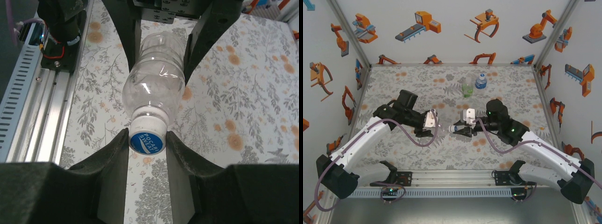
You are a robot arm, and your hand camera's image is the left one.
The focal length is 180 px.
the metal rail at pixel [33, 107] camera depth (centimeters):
36.8
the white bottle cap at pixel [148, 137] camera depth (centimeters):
13.6
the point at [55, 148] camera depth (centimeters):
34.8
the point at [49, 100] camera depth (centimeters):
38.4
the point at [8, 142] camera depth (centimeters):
33.3
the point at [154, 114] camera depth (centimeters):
14.7
